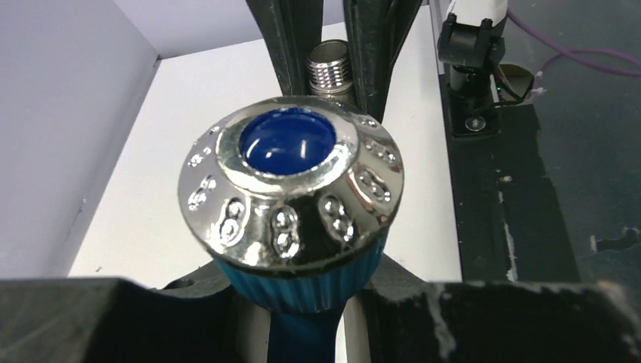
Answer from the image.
The camera depth at the point at (137,247) is 596 millimeters.
Behind the point at (423,91), at a greater camera distance, sits the point at (101,32), by 155 millimeters.
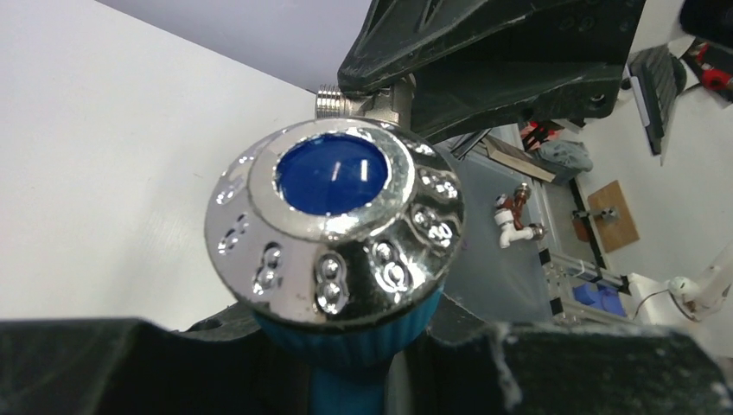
The camera depth at the point at (487,87) is 164 millimeters.
Behind the point at (145,277), at a greater camera distance, sits the point at (516,176), by 514 millimeters.
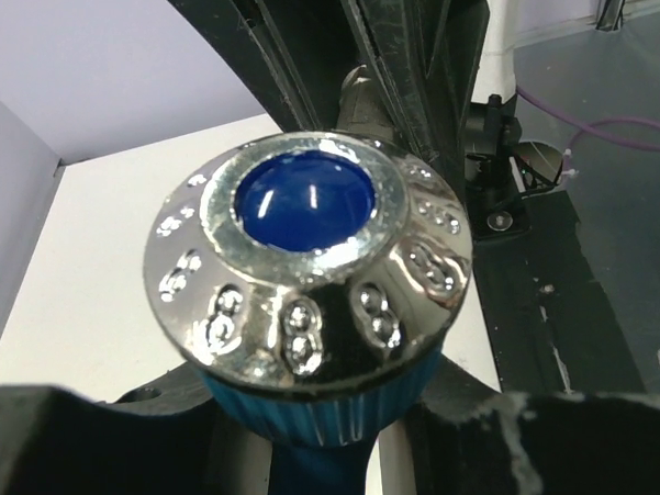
The camera depth at the point at (249,159) is 68 millimeters.
Behind the point at (575,422), at a greater camera distance, sits the point at (373,116), by 110 millimeters.
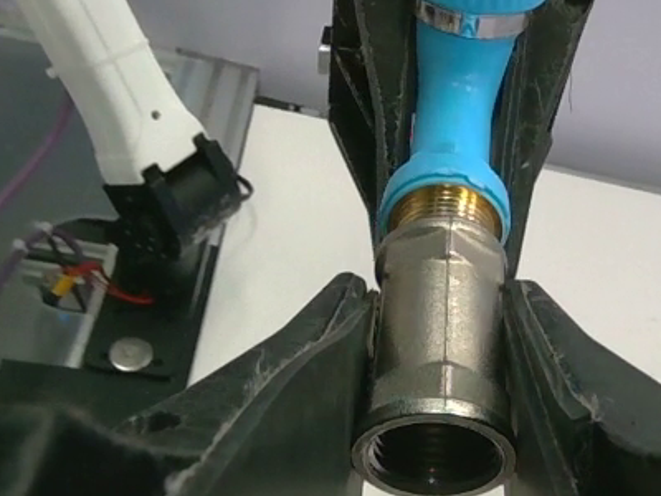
The camera depth at the point at (7,96) is 732 millimeters.
Behind the point at (489,62), at a greater camera distance, sits the point at (309,104), by 687 millimeters.
